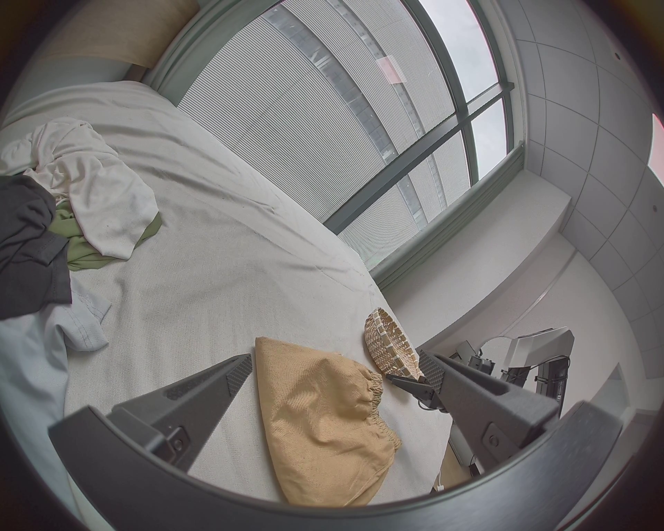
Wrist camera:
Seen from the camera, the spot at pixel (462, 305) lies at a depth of 1.6 meters.
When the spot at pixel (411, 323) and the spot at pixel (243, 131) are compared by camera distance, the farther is the spot at pixel (411, 323).
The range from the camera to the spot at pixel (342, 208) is 1.4 meters.
